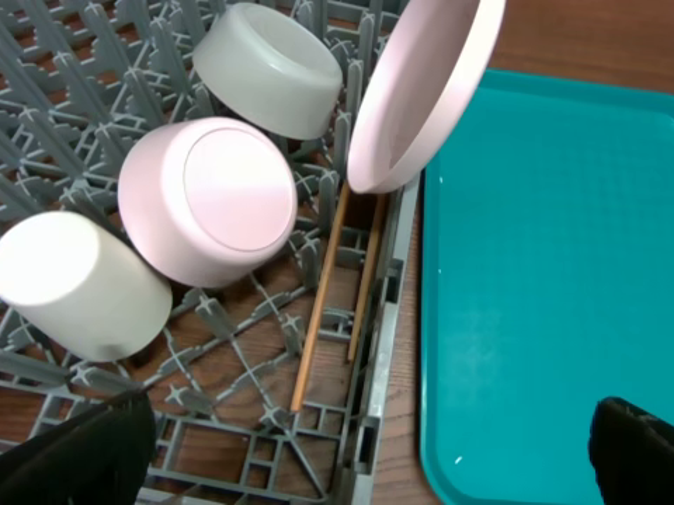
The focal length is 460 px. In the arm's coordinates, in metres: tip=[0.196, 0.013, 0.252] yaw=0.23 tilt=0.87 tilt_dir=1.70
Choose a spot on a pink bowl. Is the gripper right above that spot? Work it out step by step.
Pink bowl: pixel (209, 197)
Spot straight below the gripper: (330, 438)
Gap right in the picture: about -0.083 m
Gap up in the picture: about 0.133 m
Picture right, in the arm's axes = (cos(yaw), sin(yaw)) = (cos(0.23), sin(0.23)) = (0.974, 0.228)
Picture up, in the arm's axes = (-sin(yaw), cos(yaw)) = (-0.228, 0.974)
Move = gap right * picture right + gap up * picture up = -0.083 * (0.974, 0.228) + 0.133 * (-0.228, 0.974) = (-0.111, 0.111) m
New position = tip + move = (0.196, 0.013) + (-0.111, 0.111) = (0.085, 0.124) m
Distance to move = sqrt((-0.111)^2 + 0.111^2) = 0.157 m
Lined up (within 0.02 m)? 0.157 >= 0.02, so no
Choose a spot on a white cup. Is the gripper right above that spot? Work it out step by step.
White cup: pixel (79, 285)
Spot straight below the gripper: (330, 438)
Gap right in the picture: about -0.140 m
Gap up in the picture: about 0.072 m
Picture right, in the arm's axes = (cos(yaw), sin(yaw)) = (cos(0.23), sin(0.23)) = (0.974, 0.228)
Picture up, in the arm's axes = (-sin(yaw), cos(yaw)) = (-0.228, 0.974)
Move = gap right * picture right + gap up * picture up = -0.140 * (0.974, 0.228) + 0.072 * (-0.228, 0.974) = (-0.153, 0.038) m
New position = tip + move = (0.196, 0.013) + (-0.153, 0.038) = (0.043, 0.051) m
Distance to move = sqrt((-0.153)^2 + 0.038^2) = 0.158 m
Lined up (within 0.02 m)? 0.158 >= 0.02, so no
